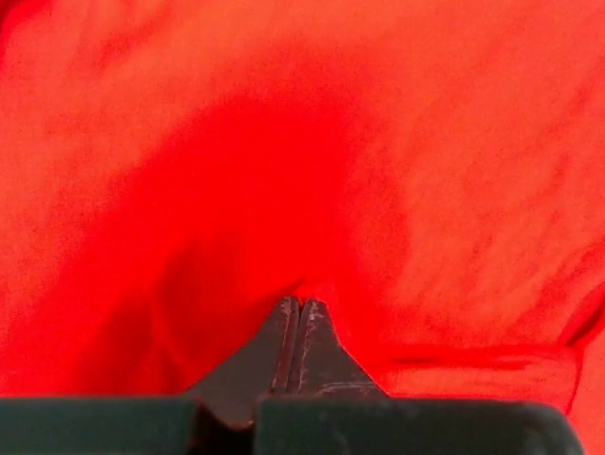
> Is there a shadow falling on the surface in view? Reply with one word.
Yes
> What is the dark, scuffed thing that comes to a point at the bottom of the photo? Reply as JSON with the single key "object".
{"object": "gripper fingers"}
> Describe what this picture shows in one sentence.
A close-up view of bright red fabric, possibly a garment, with a shadow across it and the dark, pointed fingers of a gripper at the bottom edge.
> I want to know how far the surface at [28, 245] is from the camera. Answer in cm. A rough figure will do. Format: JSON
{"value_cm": 15}
